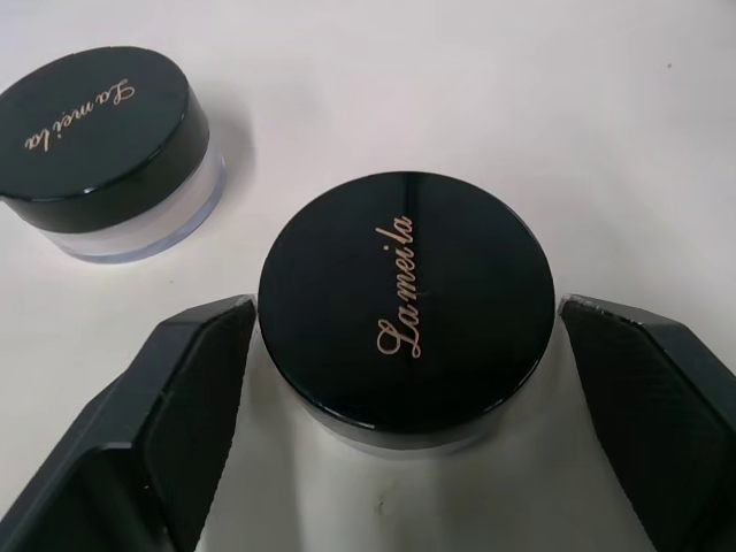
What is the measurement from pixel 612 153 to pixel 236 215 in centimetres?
10.5

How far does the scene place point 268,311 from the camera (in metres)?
0.080

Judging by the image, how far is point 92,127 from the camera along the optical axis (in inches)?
4.11

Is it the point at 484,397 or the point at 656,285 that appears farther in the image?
the point at 656,285

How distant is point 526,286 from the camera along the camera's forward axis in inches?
3.16

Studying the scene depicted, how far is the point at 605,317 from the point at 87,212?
10.8 centimetres

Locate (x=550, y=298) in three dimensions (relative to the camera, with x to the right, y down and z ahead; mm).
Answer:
(32, 5, 79)

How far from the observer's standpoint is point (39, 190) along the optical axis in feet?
0.315

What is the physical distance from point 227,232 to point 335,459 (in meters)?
0.064

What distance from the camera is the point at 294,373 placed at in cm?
7.4

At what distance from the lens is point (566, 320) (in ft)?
0.303

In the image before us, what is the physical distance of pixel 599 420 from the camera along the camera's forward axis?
0.082 m

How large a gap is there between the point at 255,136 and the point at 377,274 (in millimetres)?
79

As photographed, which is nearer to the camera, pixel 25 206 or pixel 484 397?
pixel 484 397

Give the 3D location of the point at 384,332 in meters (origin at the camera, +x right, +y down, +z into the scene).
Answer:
(0.003, 0.010, 0.076)

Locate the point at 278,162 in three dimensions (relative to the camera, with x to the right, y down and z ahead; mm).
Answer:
(-26, -32, 132)

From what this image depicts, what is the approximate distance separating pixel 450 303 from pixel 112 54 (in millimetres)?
110

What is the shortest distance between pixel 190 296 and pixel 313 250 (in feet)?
0.140

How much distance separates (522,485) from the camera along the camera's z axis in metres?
0.086

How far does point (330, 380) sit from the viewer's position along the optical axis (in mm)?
73

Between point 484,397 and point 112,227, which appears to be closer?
point 484,397
